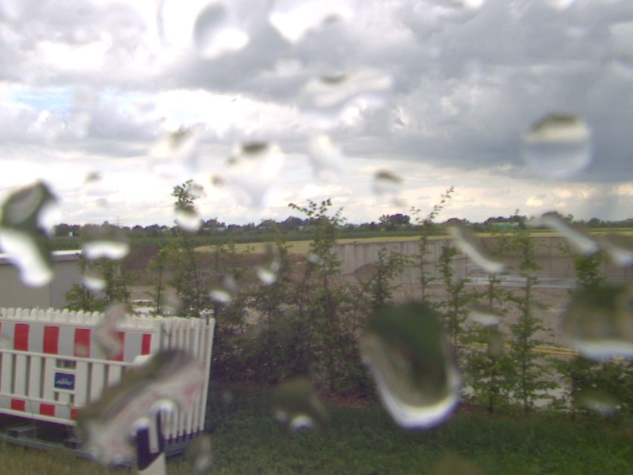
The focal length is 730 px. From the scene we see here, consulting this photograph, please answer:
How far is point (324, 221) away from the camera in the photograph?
803 centimetres

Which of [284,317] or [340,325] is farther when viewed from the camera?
[284,317]

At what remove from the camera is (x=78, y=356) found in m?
6.53

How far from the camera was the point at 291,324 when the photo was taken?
7.64 meters

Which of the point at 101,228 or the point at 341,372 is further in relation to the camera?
the point at 101,228

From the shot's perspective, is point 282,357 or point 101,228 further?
point 101,228

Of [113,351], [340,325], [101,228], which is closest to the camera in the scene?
[113,351]

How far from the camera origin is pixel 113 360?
20.7 feet

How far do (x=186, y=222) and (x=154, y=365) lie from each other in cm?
271

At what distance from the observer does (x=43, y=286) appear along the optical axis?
13.4 metres

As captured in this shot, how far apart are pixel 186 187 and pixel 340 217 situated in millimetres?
2025

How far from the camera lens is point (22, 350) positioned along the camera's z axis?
22.5 feet

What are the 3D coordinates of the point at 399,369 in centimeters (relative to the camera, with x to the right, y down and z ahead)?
(79, 124, 716)

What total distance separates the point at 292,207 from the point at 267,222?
0.44m

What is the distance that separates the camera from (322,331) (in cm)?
766

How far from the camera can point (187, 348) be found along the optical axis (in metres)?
6.52

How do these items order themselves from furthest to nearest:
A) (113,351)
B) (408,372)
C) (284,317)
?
(284,317), (408,372), (113,351)

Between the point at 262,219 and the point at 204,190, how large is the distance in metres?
0.87

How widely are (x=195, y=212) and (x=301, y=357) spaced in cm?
206

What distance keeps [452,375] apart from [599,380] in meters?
1.30

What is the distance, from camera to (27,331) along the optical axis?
22.4 feet

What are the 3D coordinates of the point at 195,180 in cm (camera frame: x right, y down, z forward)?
(-145, -64, 853)

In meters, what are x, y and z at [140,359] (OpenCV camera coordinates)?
(-1.52, 1.00, 6.16)
